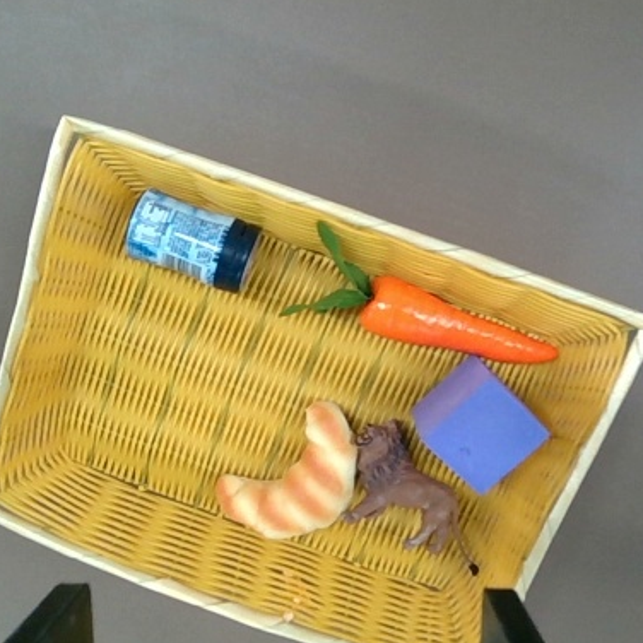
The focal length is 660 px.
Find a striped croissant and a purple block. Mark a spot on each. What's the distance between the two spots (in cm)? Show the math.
Striped croissant: pixel (301, 503), depth: about 47.4 cm
Purple block: pixel (472, 419), depth: about 42.6 cm
Difference in the image plane: about 13.0 cm
Depth difference = 47.4 - 42.6 = 4.8 cm
Total distance = sqrt(difference in the image plane^2 + depth difference^2) = sqrt(13.0^2 + 4.8^2) = 13.9 cm
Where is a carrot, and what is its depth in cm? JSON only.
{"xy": [399, 312], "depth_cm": 43.9}
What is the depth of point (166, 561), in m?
0.48
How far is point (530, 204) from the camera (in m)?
0.46
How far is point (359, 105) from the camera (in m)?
0.45
